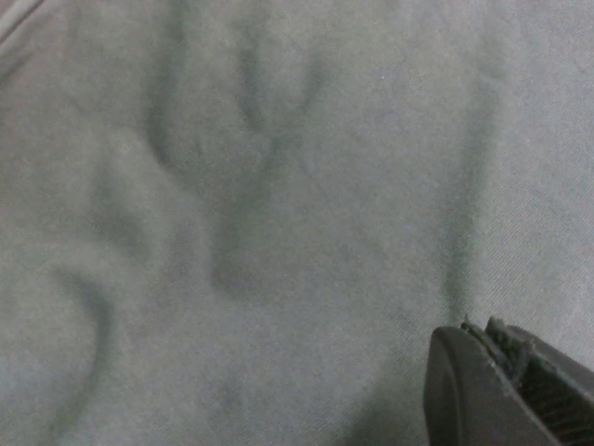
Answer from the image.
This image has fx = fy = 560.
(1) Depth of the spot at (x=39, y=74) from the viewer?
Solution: 18.7cm
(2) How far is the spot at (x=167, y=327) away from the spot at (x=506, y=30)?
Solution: 16.4cm
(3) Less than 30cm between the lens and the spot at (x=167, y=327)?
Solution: yep
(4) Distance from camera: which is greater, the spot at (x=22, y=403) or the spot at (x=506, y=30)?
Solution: the spot at (x=506, y=30)
